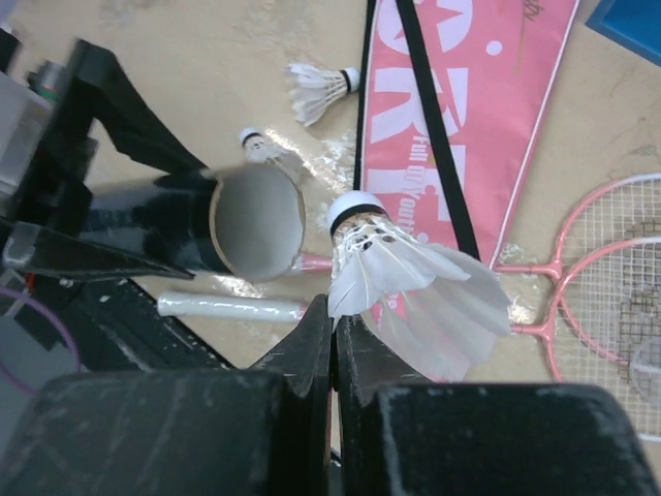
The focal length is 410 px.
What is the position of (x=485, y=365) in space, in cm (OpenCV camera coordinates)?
(15.2, 11.5, 41.8)

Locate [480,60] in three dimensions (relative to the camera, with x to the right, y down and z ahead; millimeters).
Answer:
(152, -207, 431)

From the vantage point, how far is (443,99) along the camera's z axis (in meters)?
0.438

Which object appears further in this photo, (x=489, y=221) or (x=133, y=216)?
(x=489, y=221)

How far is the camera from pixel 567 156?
1.413 feet

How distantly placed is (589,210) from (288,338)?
425mm

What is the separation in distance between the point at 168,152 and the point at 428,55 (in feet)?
1.036

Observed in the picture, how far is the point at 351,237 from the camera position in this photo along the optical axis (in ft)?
0.480

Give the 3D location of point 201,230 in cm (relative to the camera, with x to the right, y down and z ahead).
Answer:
(-7.0, -1.2, 20.9)

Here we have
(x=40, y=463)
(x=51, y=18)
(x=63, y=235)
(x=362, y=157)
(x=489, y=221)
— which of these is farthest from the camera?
(x=51, y=18)

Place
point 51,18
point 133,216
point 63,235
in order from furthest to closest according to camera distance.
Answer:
1. point 51,18
2. point 133,216
3. point 63,235

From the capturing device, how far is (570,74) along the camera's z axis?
43.9cm

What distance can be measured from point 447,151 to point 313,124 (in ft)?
0.521

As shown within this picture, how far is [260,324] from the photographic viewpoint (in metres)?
0.459

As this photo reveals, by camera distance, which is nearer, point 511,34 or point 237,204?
point 237,204

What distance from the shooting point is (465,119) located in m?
0.430

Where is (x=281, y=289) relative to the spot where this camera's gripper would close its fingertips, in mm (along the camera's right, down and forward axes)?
(-63, 22, 310)

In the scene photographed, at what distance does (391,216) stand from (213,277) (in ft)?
0.711

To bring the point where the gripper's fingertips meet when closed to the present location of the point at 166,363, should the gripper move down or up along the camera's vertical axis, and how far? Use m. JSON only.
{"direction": "down", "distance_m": 0.107}

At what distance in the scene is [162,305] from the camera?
450 mm

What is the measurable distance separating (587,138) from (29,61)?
0.707 m

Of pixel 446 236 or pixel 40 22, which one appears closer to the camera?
pixel 446 236

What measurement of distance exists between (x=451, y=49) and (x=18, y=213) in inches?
16.57

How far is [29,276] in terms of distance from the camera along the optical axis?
19.50 inches

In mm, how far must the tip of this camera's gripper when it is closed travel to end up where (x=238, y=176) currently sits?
105

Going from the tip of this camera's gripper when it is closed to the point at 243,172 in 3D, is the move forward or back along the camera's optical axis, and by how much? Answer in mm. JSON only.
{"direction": "forward", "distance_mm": 70}

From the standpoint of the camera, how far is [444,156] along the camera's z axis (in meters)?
0.424
